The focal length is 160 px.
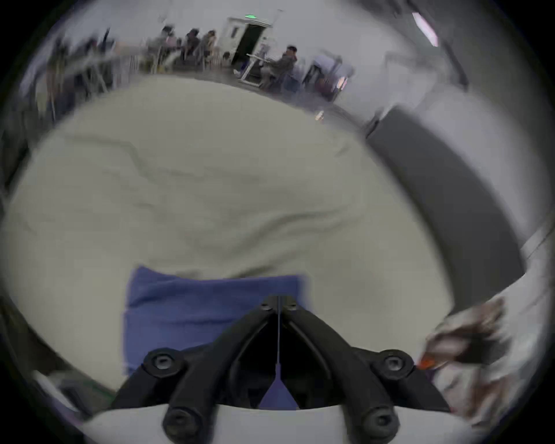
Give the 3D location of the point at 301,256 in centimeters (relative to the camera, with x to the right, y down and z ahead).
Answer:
(4.7, 6.6, 31.7)

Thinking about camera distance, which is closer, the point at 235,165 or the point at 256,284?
the point at 256,284

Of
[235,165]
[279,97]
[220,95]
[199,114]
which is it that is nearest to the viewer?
[235,165]

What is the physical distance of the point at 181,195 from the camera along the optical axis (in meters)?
0.300

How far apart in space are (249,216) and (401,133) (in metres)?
1.360

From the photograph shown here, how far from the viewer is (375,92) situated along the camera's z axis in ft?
15.194

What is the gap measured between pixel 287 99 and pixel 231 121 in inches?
163.59

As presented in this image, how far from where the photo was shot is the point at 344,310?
0.275 meters

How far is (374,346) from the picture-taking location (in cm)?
24.5

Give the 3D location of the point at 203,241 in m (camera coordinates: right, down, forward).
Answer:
(-0.129, 0.034, 0.269)

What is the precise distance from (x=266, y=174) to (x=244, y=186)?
0.083 metres

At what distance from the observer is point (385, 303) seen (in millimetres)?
312

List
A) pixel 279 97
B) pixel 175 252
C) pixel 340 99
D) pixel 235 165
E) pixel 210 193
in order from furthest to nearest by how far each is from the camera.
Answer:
pixel 340 99 > pixel 279 97 > pixel 235 165 > pixel 210 193 > pixel 175 252

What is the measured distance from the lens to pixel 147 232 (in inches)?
9.18

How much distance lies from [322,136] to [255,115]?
0.386 metres

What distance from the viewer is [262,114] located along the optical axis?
2.374ft

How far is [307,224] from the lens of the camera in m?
0.371

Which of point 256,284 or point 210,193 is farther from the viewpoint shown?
point 210,193

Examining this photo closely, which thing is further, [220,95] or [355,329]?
[220,95]

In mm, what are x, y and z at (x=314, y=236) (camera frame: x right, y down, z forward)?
(80, 31, 355)

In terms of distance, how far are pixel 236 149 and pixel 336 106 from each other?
7.554 metres

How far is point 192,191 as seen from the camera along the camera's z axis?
1.035 feet

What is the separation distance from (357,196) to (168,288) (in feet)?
1.931
